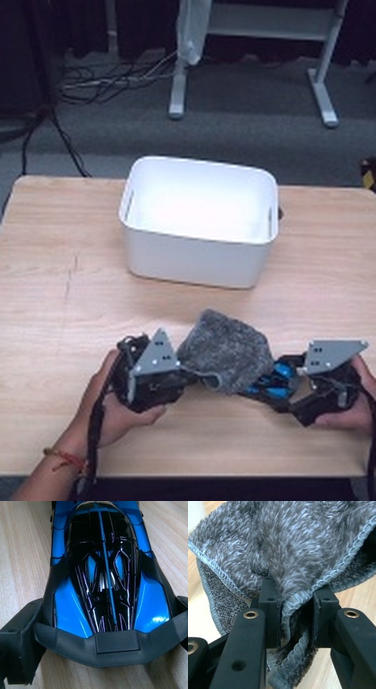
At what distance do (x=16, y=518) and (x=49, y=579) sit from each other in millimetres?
110

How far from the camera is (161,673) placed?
0.092 m

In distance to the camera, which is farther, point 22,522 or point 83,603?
point 22,522

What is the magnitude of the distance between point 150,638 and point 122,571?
3.2cm

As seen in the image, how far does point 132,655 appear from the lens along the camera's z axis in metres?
0.061

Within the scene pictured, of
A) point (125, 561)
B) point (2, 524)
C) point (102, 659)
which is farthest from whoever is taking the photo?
point (2, 524)

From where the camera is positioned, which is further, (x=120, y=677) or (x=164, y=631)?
(x=120, y=677)

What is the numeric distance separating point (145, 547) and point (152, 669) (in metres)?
0.067

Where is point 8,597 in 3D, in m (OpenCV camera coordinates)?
(-0.058, 0.001, 0.117)

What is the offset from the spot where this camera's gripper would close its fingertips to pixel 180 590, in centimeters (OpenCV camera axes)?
(4.9, -0.9, 0.5)

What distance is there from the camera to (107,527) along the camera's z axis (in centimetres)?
8.9

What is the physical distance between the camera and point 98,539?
0.284 feet

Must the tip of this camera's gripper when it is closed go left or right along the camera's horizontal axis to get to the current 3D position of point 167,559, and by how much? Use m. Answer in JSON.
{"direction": "right", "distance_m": 0.046}

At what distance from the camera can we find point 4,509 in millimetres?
166

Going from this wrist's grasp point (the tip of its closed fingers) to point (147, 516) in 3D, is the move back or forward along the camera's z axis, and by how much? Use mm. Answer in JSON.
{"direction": "forward", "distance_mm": 45}

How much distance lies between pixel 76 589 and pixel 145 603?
1.25 inches

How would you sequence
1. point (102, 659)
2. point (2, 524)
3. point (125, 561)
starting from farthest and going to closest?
point (2, 524)
point (125, 561)
point (102, 659)

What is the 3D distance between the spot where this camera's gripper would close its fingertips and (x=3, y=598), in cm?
7.3

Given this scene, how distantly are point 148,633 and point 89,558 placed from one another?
0.143 ft

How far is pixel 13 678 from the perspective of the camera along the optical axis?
0.206 ft

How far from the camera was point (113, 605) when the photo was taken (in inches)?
2.89

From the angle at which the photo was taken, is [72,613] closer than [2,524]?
Yes

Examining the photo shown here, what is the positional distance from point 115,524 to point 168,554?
0.065 metres

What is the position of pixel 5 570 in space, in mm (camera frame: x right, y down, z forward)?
(-66, -19, 129)

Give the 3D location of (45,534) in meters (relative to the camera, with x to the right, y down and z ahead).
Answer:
(-0.041, -0.051, 0.147)

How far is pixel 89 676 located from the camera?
3.60 inches

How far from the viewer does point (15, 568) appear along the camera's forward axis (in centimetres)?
12.9
